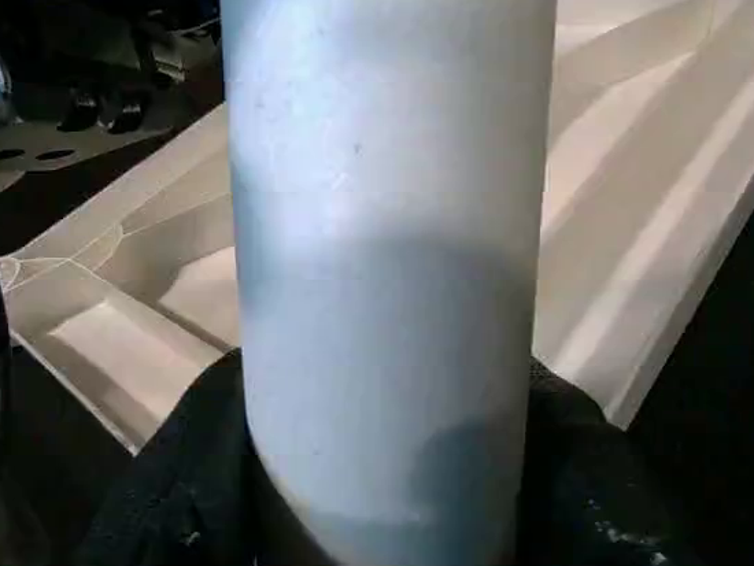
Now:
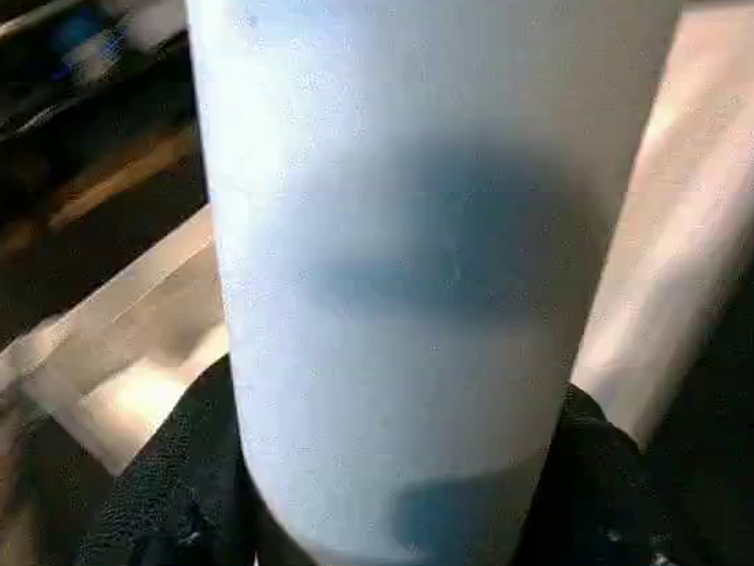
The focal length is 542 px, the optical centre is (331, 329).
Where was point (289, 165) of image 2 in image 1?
moved
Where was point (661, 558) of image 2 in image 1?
on the gripper
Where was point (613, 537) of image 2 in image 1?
on the gripper
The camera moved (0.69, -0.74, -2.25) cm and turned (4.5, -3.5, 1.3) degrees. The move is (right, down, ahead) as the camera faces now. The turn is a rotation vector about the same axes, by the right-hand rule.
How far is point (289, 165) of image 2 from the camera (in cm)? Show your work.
In image 1: it moved, so can't triangulate
Estimated depth ≈ 4.7 cm
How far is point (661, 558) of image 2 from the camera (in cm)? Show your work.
In image 1: it moves with the camera, so can't triangulate
Estimated depth ≈ 5.7 cm
